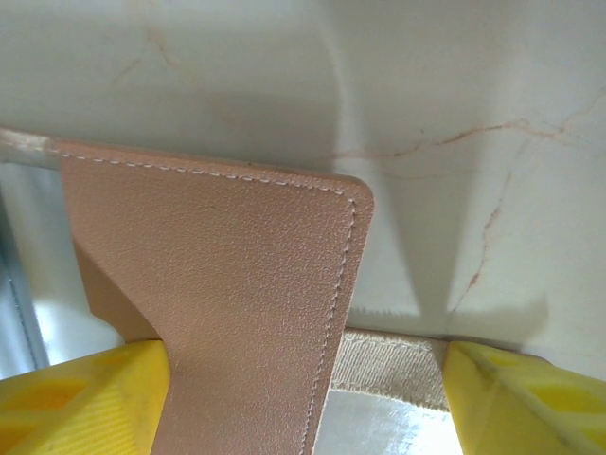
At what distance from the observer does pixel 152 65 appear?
0.213 feet

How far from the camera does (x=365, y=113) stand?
0.222 feet

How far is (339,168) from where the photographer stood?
7.3cm

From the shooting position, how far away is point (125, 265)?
81 millimetres

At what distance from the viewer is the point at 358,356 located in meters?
0.096

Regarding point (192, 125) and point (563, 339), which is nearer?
point (192, 125)

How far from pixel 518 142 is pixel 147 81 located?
0.228 ft

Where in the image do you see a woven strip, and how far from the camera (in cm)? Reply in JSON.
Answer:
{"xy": [388, 360], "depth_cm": 9.7}

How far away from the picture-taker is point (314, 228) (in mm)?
75

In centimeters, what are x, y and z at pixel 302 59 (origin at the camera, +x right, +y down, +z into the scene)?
(0.0, -2.9, 6.4)

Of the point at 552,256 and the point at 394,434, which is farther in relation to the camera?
the point at 394,434

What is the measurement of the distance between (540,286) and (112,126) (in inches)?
3.85

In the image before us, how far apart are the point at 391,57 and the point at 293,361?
2.73 inches

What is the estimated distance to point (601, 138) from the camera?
0.226 feet

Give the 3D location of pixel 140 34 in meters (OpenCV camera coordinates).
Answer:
(-0.027, -0.033, 0.063)

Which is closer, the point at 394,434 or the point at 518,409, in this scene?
the point at 518,409

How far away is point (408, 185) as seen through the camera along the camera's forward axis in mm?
74

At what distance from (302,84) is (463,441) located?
3.34 inches
